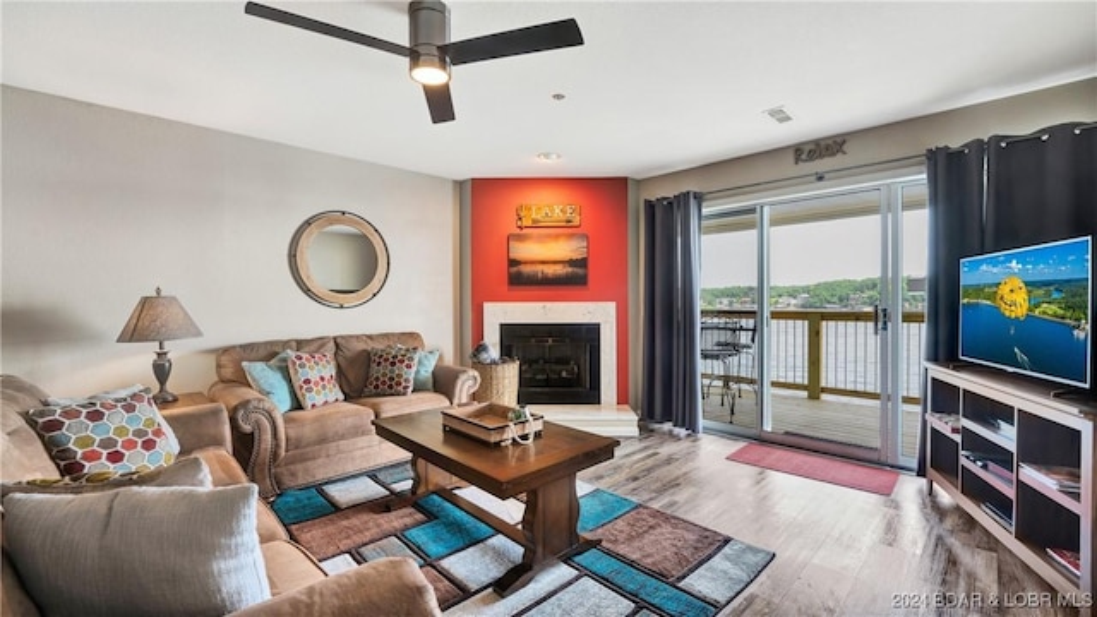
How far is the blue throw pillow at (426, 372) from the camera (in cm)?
374.0
